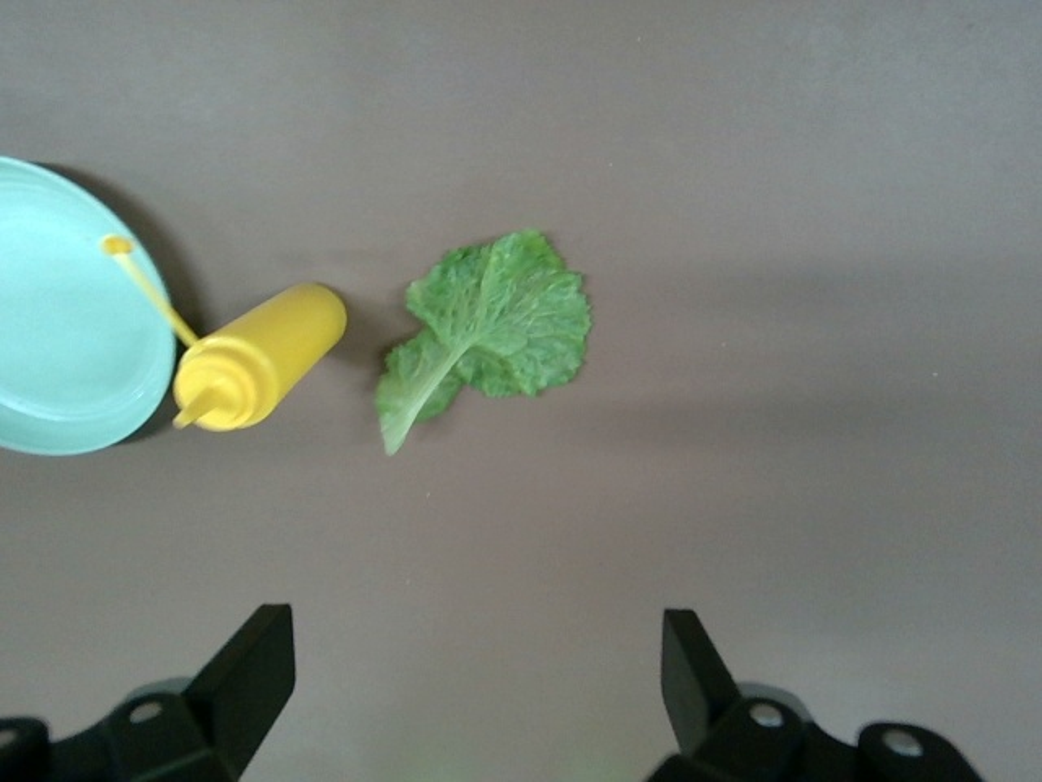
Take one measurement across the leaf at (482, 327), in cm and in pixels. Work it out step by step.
Real size ≈ 14.1 cm
Opposite edges: (386, 367), (580, 288)
Size in the image = sqrt((580 - 386)^2 + (367 - 288)^2) = 209 px
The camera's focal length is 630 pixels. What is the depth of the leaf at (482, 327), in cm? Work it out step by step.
Depth = focal length * real size / size in the image = 630 * 14.1 / 209 = 42.5 cm
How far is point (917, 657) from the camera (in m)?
0.535
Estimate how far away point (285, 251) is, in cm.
41.7
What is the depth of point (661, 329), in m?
0.436
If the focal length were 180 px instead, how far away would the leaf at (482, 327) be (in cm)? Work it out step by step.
Depth = focal length * real size / size in the image = 180 * 14.1 / 209 = 12.1 cm
